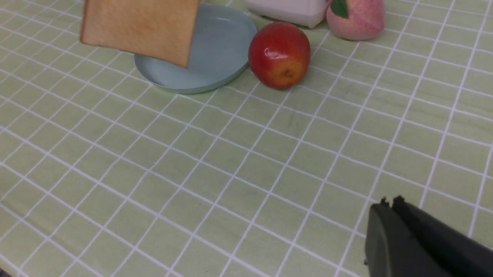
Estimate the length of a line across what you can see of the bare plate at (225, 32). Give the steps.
Physical span ≈ 17.5 cm
Opposite edges: (159, 86), (250, 18)
Span in pixels = √((250 − 159)² + (86 − 18)²) = 114 px
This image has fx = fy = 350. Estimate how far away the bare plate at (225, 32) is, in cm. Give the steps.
Depth = focal length × physical span / span in pixels = 350 × 17.5 / 114 = 53.7 cm
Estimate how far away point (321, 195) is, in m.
0.372
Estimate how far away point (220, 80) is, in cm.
47.5
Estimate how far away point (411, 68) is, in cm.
46.0
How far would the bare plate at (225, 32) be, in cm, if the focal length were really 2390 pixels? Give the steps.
Depth = focal length × physical span / span in pixels = 2390 × 17.5 / 114 = 366.9 cm
